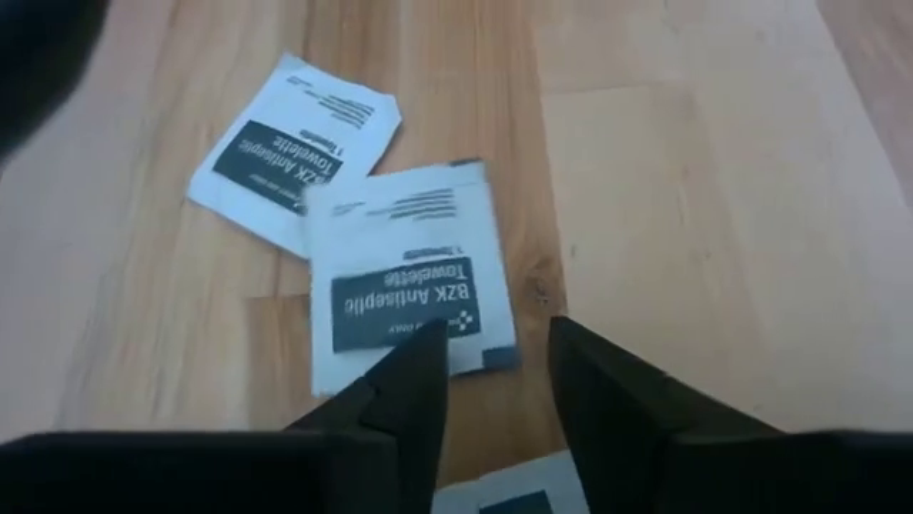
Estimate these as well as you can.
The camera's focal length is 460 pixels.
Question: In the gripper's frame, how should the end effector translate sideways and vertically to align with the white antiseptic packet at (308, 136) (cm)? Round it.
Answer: 5 left / 4 up

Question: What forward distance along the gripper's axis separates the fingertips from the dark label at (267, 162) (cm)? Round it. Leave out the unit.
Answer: 4

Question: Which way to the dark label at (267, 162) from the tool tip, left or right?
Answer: left

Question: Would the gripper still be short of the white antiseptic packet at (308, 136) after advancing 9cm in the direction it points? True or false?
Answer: false

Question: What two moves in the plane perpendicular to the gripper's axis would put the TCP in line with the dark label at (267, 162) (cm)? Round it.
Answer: 7 left / 4 up

